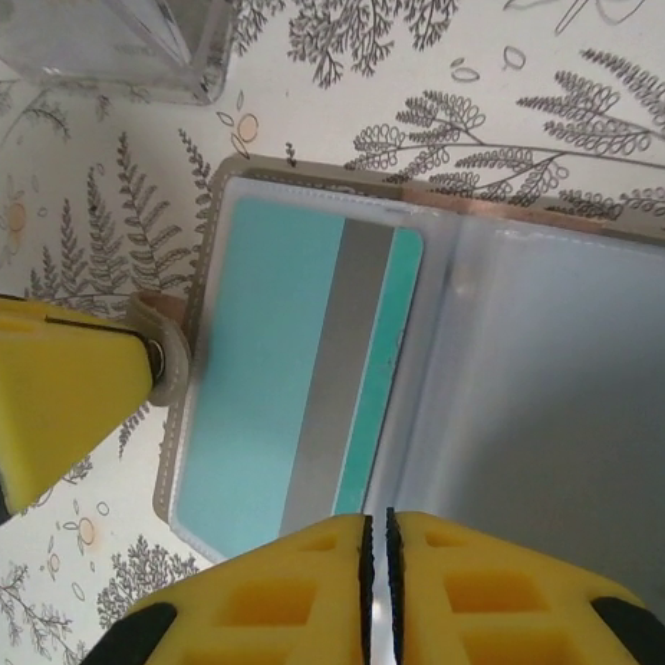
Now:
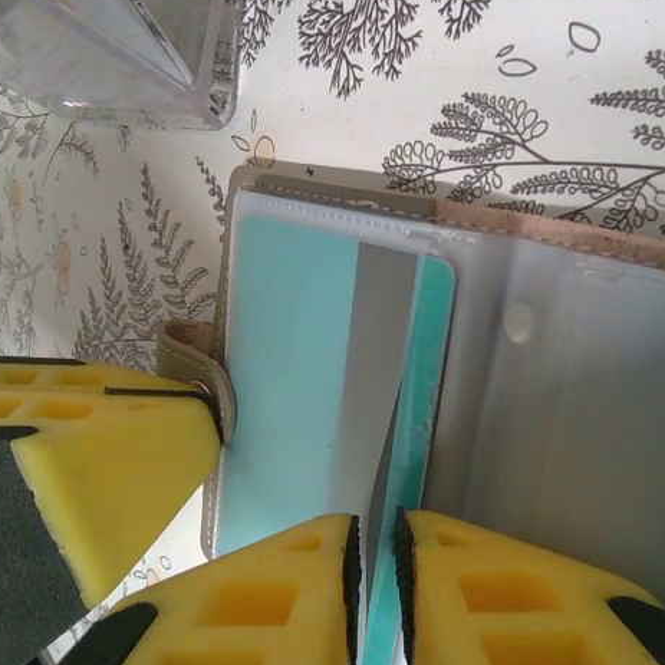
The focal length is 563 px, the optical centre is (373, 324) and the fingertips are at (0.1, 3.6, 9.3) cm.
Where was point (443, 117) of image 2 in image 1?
[406, 107]
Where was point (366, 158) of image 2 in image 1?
[341, 136]
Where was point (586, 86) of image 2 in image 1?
[514, 92]
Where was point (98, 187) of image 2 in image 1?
[67, 152]
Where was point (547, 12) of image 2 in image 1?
[489, 38]
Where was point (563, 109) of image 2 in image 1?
[497, 107]
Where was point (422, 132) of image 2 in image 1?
[389, 118]
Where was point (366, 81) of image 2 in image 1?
[345, 75]
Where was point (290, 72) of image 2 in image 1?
[278, 63]
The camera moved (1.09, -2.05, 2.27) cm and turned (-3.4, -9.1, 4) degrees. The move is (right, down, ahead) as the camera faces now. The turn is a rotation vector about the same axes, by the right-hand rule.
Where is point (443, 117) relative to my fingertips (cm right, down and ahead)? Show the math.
Match in image 1: (406, 107)
Lens distortion: small
Without the rotation = (406, 107) rotated by (3.4, 9.1, -4) degrees = (482, 58)
Shift in y = 58 - 117 = -59 px
Pixels from centre = 58 - 324 = -266 px
Depth = (focal length × move down - pixels from centre × move ahead) / shift = (563 × (-2.05) - (-266) × 2.27) / (-59) = (-1154.15 - (-603.82)) / (-59) = -550.33 / (-59) = 9.3 cm
Right of the camera = (x - centre x) × depth / focal length = (443 - 373) × 9.3 / 563 = 1.2 cm
Down from the camera = (y - centre y) × depth / focal length = (117 - 324) × 9.3 / 563 = -3.4 cm
From the fingertips = (right, down, depth) - fingertips = (1.2, -3.4, 9.3) - (0.1, 3.6, 9.3) = (1.1, -7.0, 0.0) cm
Would the fingertips close on that exact spot? no
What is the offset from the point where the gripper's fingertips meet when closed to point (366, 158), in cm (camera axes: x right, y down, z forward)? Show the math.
Match in image 1: (341, 136)
Lens distortion: small
Without the rotation = (341, 136) rotated by (3.4, 9.1, -4) degrees = (416, 97)
Shift in y = 97 - 158 = -61 px
Pixels from centre = 97 - 324 = -227 px
Depth = (focal length × move down - pixels from centre × move ahead) / shift = (563 × (-2.05) - (-227) × 2.27) / (-61) = (-1154.15 - (-515.29)) / (-61) = -638.86 / (-61) = 10.5 cm
Right of the camera = (x - centre x) × depth / focal length = (366 - 373) × 10.5 / 563 = -0.1 cm
Down from the camera = (y - centre y) × depth / focal length = (158 - 324) × 10.5 / 563 = -3.1 cm
From the fingertips = (right, down, depth) - fingertips = (-0.1, -3.1, 10.5) - (0.1, 3.6, 9.3) = (-0.2, -6.7, 1.2) cm
Would the fingertips close on that exact spot? no
